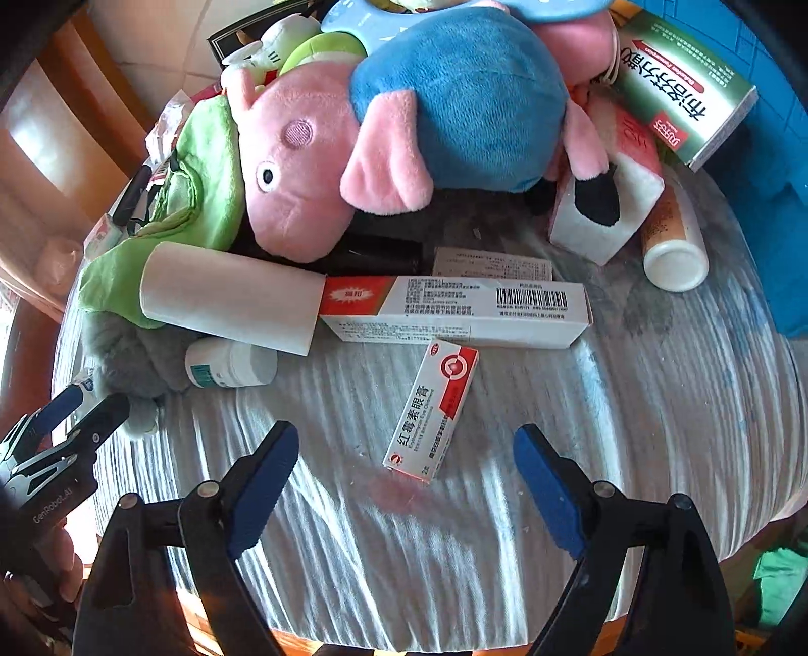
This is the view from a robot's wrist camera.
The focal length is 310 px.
Question: Judging by the image, how wide do you think the small red-and-white ointment box located at (432, 409) is? No need to be exact.
Answer: Around 1 in.

Question: What is the true length of the small red-and-white ointment box located at (432, 409), not its size in pixels? No need to be exact.
Answer: Around 3 in.

Question: I want to know how far the long medicine box located at (455, 313) is from the camera. No need to be exact.
Answer: Around 5 in.

Question: i need the depth for the small red-and-white ointment box located at (432, 409)
No need to be exact.
Answer: Around 6 in.

Question: Say which is nearer to the lens: the pig plush or the white roll.
Answer: The pig plush.

